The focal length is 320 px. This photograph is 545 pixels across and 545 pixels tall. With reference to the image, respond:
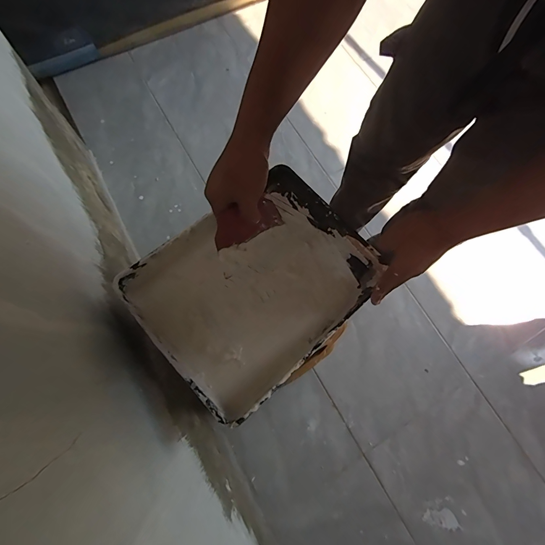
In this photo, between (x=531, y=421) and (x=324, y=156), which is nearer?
(x=531, y=421)

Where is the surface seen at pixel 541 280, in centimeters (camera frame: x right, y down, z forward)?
(89.0, 2.6, 107.0)

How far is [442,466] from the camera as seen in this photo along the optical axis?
0.890 metres

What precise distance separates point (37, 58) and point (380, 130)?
1.150 metres

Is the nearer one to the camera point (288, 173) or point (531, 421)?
point (288, 173)

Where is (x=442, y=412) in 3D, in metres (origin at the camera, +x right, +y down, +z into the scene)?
(0.490, 0.403, 0.931)

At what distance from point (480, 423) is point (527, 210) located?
2.645ft

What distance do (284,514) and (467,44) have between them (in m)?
1.027

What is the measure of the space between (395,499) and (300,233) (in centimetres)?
78.6

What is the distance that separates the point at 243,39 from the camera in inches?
51.43

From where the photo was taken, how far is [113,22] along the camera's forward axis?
3.781 feet

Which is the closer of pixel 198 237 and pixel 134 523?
pixel 134 523

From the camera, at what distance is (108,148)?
3.681 feet

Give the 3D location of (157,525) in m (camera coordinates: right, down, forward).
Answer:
(-0.110, 0.243, 0.311)

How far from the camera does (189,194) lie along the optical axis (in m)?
1.085

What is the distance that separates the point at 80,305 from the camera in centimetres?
41.2

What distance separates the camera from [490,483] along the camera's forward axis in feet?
2.909

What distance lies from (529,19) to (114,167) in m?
1.118

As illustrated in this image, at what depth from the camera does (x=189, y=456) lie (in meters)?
0.512

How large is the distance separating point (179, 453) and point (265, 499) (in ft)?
1.619

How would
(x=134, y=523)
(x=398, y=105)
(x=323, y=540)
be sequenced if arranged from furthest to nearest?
(x=323, y=540)
(x=398, y=105)
(x=134, y=523)

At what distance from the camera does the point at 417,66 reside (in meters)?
0.488

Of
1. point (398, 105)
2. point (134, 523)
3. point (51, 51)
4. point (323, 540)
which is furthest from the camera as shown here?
point (51, 51)
